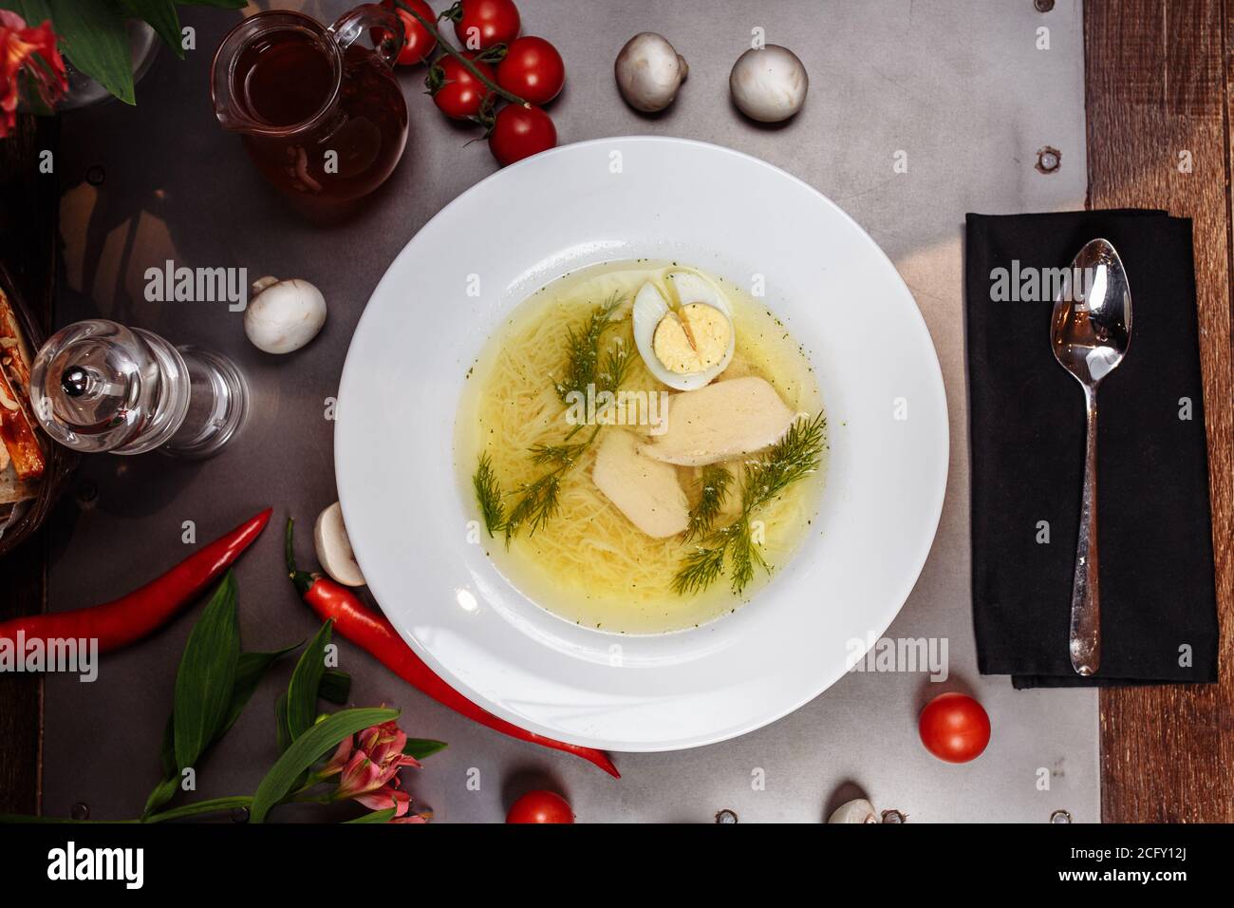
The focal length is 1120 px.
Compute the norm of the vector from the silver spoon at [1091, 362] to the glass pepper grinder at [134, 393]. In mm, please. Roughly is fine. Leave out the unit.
426
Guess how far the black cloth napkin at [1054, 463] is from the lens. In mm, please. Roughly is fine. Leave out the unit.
518
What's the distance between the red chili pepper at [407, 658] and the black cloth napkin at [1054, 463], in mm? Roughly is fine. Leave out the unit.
313
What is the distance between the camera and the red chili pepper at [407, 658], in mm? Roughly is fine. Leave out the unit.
523
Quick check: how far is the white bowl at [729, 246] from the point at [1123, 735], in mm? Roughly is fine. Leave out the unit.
293
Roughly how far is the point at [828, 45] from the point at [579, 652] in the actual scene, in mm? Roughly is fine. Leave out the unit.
312
